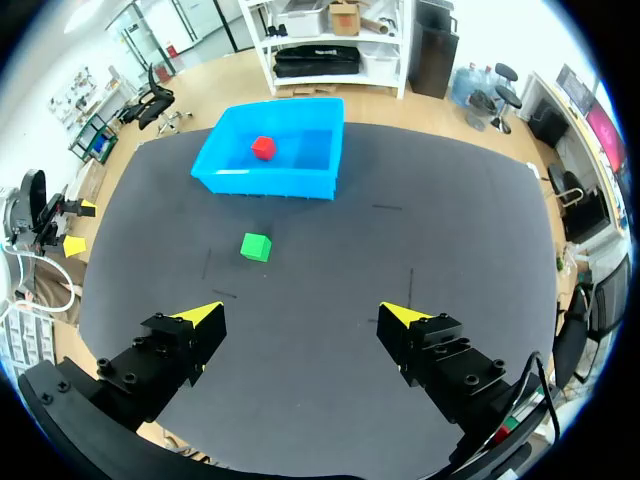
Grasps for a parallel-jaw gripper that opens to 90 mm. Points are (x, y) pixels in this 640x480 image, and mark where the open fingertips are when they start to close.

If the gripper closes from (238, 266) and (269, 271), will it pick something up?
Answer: No

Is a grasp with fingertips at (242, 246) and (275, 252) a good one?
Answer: Yes

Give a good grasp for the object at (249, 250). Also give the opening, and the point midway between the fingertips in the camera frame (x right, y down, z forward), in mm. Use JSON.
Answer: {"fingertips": [[243, 235], [274, 265]], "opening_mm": 70, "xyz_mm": [-72, 24, 296]}

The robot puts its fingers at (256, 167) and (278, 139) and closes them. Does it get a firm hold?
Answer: Yes

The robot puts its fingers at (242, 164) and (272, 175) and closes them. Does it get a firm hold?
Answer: No

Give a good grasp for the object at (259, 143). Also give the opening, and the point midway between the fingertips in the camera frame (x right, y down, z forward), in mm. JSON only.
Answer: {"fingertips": [[250, 149], [284, 154]], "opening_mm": 72, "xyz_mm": [-75, -147, 360]}

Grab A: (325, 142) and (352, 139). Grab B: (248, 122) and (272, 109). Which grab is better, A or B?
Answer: A

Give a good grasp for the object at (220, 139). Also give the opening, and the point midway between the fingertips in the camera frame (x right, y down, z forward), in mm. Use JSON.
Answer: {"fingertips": [[322, 147], [354, 148]], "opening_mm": 50, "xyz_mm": [45, -128, 299]}

